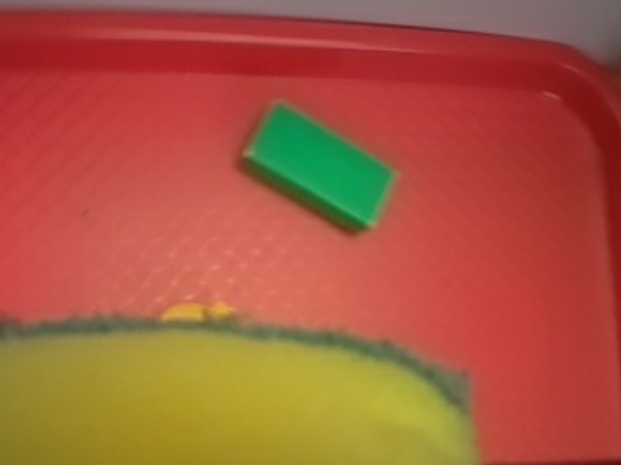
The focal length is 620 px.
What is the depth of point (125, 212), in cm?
24.2
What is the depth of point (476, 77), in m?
0.274
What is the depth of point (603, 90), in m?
0.280
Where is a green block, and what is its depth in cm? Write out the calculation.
Position in the image: (311, 164)
Endpoints: (257, 132), (384, 207)
Span in pixels = √((384 − 257)² + (207 − 132)²) = 147 px
Real span ≈ 6.0 cm
Depth = focal length × real span ÷ span in pixels = 620 × 6.0 ÷ 147 = 25.3 cm
